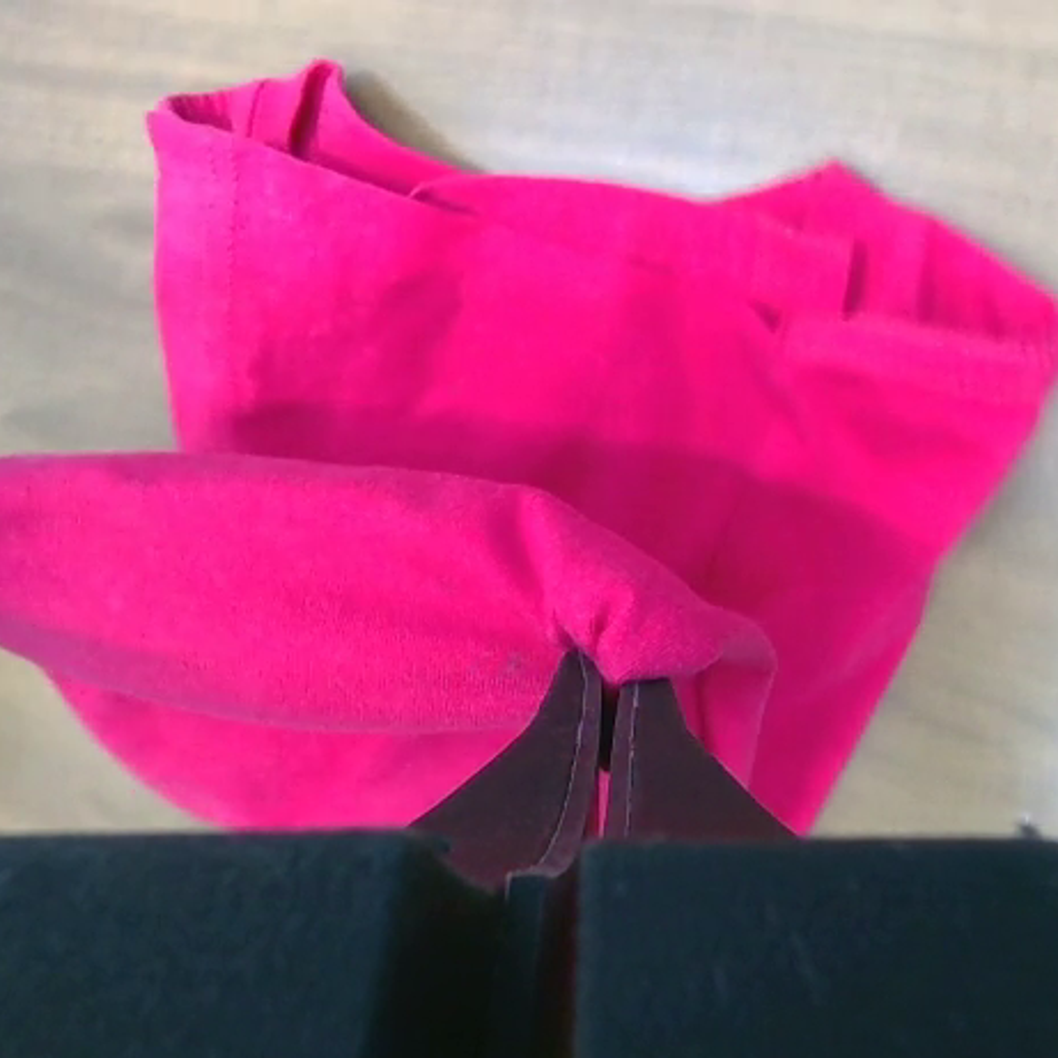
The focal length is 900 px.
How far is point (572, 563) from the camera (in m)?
0.143
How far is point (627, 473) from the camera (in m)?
0.232
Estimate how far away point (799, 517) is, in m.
0.220
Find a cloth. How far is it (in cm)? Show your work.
Pixel: (503, 423)
Endpoints: (156, 285), (880, 692)
Apparent size = √((880 − 156)² + (692 − 285)²) = 831 px
Physical size ≈ 22.8 cm
Depth = focal length × physical size / apparent size = 900 × 22.8 / 831 = 24.7 cm
